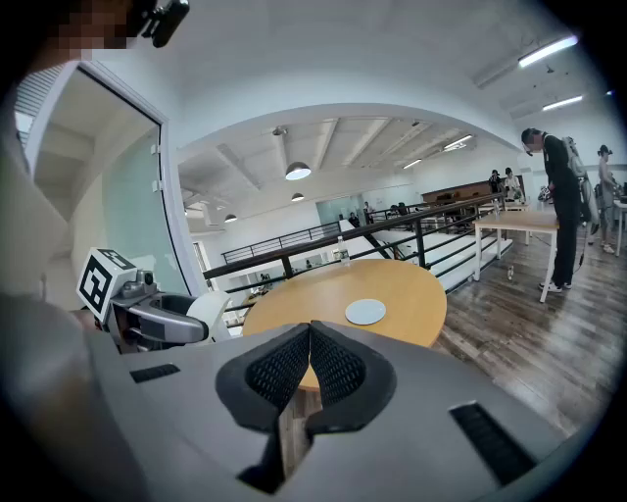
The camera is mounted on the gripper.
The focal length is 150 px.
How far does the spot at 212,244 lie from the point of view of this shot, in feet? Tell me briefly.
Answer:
20.8 feet or so.
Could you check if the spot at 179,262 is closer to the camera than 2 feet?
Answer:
no
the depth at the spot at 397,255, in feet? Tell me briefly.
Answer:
17.9 feet from the camera.
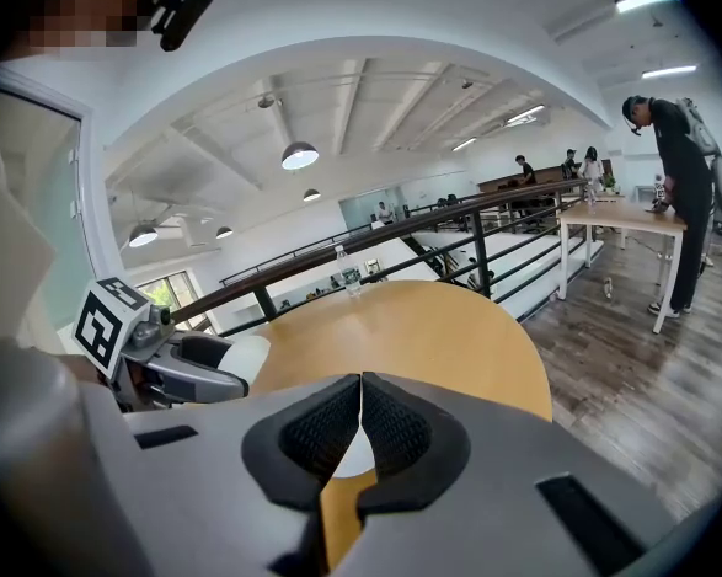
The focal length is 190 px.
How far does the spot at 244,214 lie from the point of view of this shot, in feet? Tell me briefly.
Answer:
18.0 feet or so.
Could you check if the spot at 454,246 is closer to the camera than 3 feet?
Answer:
no
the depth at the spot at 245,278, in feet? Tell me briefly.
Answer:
2.9 feet from the camera.
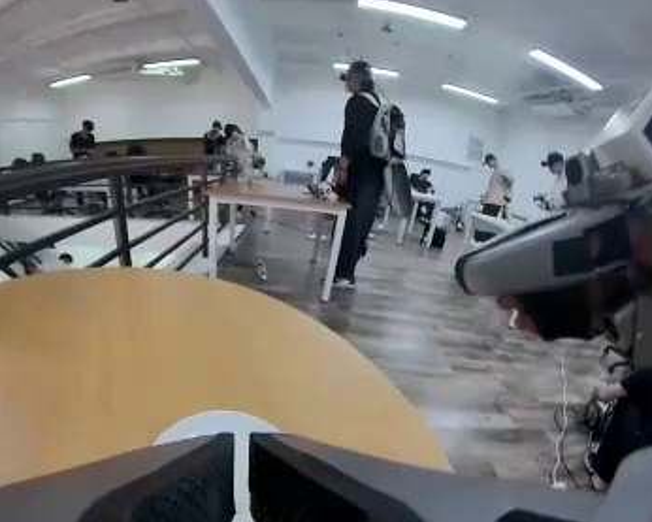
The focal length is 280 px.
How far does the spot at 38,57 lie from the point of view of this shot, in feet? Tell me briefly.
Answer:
11.2 feet or so.
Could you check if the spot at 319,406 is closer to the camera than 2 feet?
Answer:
yes
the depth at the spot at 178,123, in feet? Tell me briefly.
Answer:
18.1 feet from the camera.
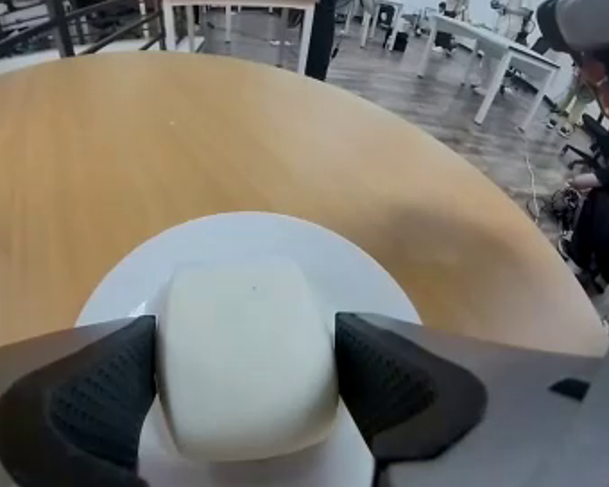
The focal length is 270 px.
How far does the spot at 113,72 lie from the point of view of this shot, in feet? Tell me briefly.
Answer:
0.8 feet or so.
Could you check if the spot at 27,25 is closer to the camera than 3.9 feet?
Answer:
no
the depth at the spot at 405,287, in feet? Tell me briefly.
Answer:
0.5 feet from the camera.
